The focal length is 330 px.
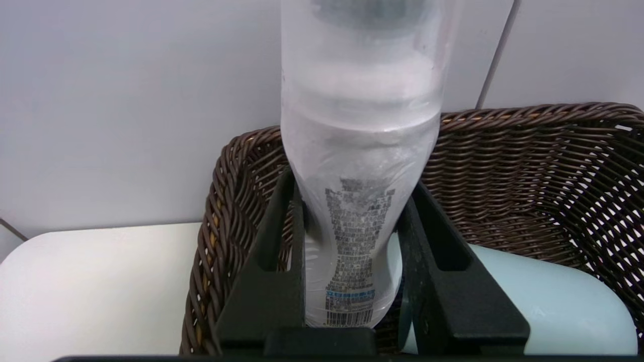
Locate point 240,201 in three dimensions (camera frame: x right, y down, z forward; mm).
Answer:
(-51, 12, 206)

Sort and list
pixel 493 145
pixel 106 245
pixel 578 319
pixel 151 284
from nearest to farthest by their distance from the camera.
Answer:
pixel 578 319 → pixel 493 145 → pixel 151 284 → pixel 106 245

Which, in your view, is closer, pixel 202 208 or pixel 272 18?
pixel 272 18

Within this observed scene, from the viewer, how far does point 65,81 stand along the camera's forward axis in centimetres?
20.2

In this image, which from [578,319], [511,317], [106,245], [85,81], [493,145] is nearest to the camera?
[511,317]

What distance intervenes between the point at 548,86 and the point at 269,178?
213mm

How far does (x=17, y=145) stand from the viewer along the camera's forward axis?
23.7 cm

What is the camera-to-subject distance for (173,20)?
180mm

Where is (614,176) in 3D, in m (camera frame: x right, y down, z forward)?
(0.210, -0.005, 0.230)

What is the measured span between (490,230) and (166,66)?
27.7 cm

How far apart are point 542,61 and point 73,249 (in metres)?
0.41

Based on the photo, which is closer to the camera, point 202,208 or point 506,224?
point 506,224

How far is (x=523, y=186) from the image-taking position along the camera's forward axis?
0.27 meters

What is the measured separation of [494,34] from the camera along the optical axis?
0.20 meters

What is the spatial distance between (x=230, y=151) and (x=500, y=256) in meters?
0.18

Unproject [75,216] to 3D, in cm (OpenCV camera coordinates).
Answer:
(-22.9, 3.1, 29.9)

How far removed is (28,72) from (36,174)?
10.0 centimetres

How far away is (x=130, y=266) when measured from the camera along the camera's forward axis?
0.928 feet

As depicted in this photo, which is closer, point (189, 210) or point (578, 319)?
point (578, 319)

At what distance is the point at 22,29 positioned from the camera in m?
0.18

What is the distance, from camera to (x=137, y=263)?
0.28 m

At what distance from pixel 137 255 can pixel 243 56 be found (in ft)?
0.68

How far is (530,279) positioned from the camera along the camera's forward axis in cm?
17.1
